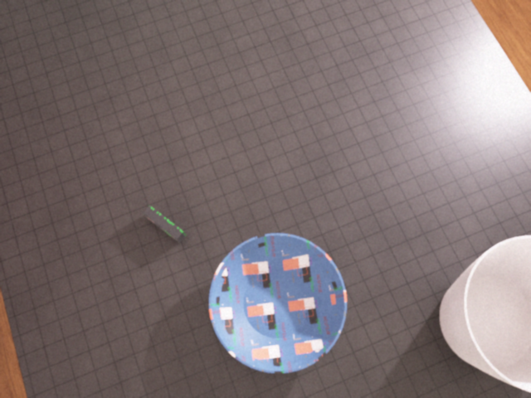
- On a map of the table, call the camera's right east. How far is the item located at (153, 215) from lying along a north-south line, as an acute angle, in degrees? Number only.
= 53
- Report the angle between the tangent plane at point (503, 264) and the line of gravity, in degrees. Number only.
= 9
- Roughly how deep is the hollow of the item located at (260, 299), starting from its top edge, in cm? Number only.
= 4
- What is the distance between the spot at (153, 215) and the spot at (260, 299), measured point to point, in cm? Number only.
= 18
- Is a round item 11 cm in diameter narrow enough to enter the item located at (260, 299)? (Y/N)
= Y.
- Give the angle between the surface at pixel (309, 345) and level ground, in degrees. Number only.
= 39
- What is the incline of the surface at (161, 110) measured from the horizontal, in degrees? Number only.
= 0
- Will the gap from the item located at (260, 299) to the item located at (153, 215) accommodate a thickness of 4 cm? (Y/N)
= Y.
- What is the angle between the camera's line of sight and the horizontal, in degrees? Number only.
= 73
